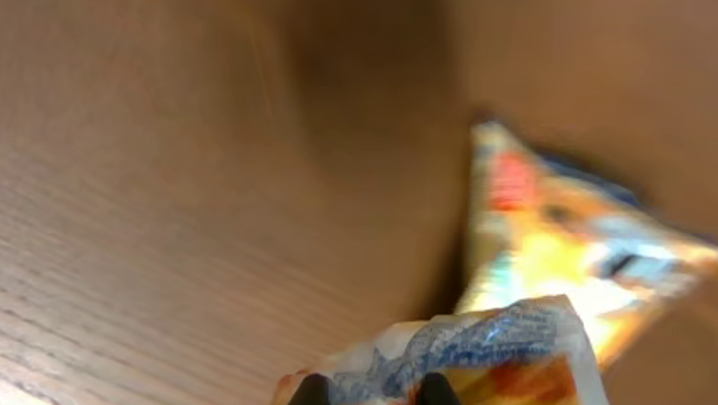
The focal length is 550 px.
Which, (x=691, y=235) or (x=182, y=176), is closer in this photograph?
(x=182, y=176)

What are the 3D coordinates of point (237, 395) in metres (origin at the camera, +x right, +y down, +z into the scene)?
(-0.055, 0.088, 0.249)

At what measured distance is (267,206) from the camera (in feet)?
0.806

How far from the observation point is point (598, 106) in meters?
0.319

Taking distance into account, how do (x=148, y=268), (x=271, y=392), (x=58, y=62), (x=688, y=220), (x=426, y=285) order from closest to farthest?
(x=58, y=62) < (x=148, y=268) < (x=271, y=392) < (x=426, y=285) < (x=688, y=220)

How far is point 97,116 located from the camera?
0.701 ft

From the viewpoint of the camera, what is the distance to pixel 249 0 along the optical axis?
232mm

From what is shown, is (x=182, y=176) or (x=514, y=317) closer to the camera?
(x=514, y=317)

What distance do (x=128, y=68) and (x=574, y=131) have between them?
23.4cm

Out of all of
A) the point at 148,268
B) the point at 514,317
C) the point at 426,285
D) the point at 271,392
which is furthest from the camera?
the point at 426,285

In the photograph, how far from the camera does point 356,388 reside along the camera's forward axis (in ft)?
0.304

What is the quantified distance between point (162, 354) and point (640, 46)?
12.25 inches

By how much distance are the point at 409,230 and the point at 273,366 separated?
9.2 centimetres

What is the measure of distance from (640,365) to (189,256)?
30.2 centimetres

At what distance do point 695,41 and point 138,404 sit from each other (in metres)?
0.377

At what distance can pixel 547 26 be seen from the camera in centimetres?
29.7

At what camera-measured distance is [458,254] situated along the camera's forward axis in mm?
291

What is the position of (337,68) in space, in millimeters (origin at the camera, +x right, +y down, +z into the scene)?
(-10, -60, 252)

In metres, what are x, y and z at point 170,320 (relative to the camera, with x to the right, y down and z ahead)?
(-0.080, 0.050, 0.234)

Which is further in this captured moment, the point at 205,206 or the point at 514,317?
the point at 205,206

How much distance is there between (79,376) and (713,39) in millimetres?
407

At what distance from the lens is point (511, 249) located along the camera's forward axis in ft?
0.942

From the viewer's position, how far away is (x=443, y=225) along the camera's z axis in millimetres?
285
